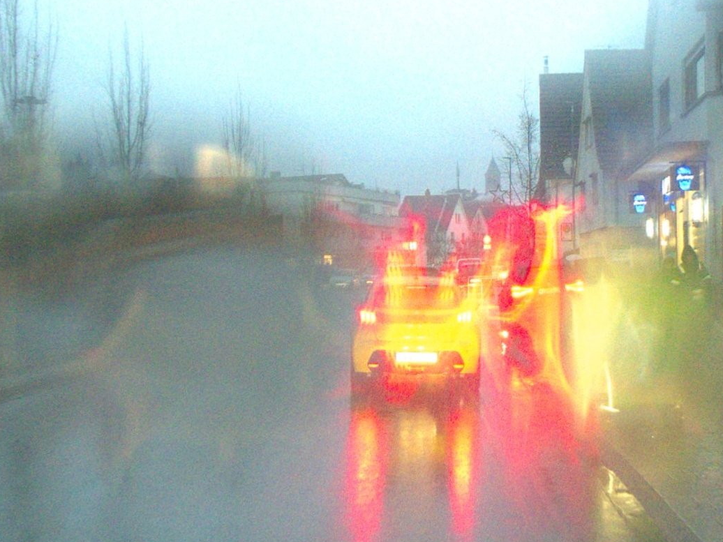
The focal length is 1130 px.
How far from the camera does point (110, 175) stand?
81.6 feet

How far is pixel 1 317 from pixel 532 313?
1231 cm

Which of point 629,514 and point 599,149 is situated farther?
point 599,149

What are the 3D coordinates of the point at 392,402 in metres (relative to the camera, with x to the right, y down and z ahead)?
(0.39, 1.56, 14.02)

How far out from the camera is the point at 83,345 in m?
18.5

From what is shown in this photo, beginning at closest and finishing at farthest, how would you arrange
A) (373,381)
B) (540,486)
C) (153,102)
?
(540,486) → (373,381) → (153,102)

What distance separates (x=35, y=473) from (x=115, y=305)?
525 inches

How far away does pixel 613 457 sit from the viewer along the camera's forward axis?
30.2 feet

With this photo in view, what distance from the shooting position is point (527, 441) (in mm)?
10181

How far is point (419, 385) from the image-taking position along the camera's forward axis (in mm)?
14001

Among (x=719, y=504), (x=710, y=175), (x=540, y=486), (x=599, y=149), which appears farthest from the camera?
(x=599, y=149)

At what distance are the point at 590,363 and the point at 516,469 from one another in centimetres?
259

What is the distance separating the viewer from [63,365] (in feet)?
55.1

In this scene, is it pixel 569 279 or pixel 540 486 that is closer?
pixel 540 486

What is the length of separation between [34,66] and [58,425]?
9.35 m

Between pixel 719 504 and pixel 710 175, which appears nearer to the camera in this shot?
pixel 719 504

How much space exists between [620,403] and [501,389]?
383 cm

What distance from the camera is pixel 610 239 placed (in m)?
42.9

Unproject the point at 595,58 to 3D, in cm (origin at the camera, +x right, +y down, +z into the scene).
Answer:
(976, -847, 4635)

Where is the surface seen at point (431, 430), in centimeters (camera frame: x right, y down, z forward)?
(87, 190, 1403)

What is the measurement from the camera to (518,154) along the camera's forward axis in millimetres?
30698

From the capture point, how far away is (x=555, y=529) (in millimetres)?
6797

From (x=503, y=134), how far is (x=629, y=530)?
21244 millimetres
